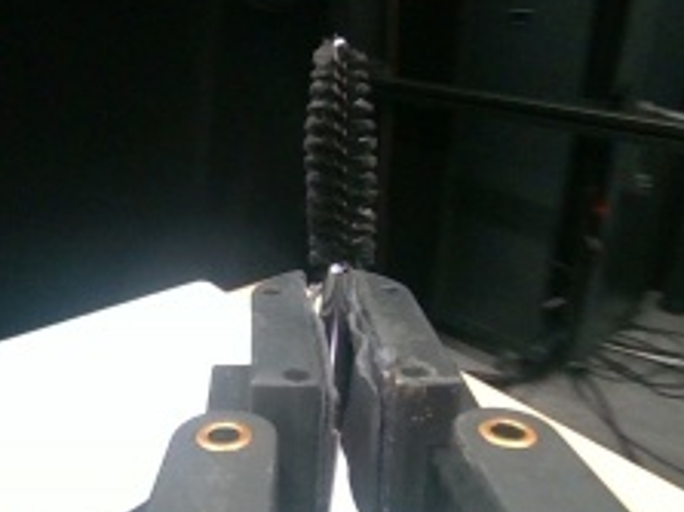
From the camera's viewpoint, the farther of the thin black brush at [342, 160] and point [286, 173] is point [286, 173].
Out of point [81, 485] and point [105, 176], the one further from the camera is point [105, 176].
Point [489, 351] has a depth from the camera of 1.79m.
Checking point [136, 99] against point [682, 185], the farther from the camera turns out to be point [682, 185].
